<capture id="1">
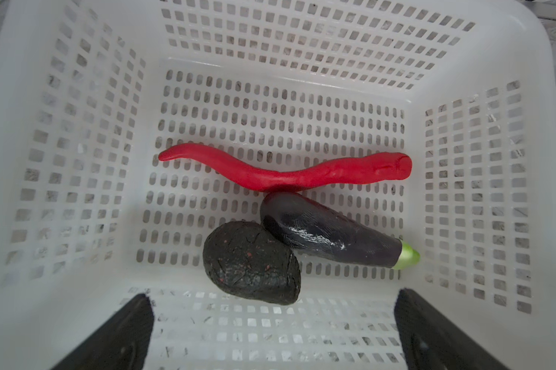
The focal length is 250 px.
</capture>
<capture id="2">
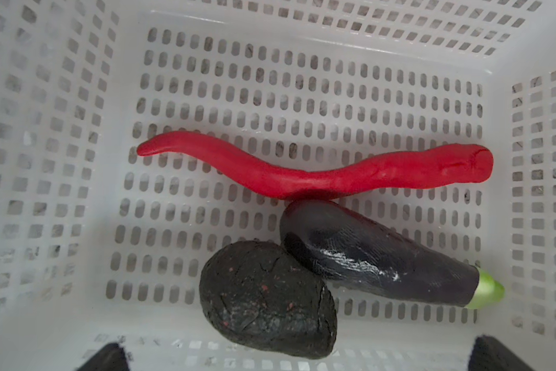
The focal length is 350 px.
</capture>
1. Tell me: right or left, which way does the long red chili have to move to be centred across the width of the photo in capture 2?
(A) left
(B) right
A
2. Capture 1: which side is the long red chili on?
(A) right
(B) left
A
